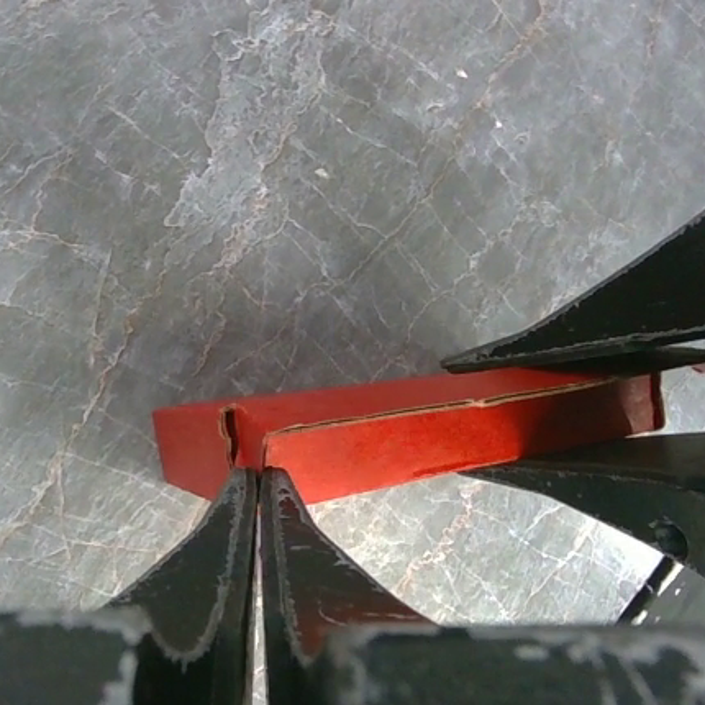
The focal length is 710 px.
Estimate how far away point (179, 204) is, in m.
0.231
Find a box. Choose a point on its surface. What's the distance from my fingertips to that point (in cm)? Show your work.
Where the fingertips would meet: pixel (257, 484), depth ≈ 14.9 cm
Box: pixel (413, 435), depth ≈ 16.9 cm
Forward = object depth - fingertip depth = 16.9 - 14.9 = 2.0 cm
Right of the fingertips ≈ 3.7 cm
Down from the fingertips ≈ -0.9 cm
Total distance = √(forward² + right² + down²) = √(2.0² + 3.7² + (-0.9)²) = 4.3 cm
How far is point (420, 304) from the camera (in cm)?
26.5
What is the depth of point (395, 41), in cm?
25.8
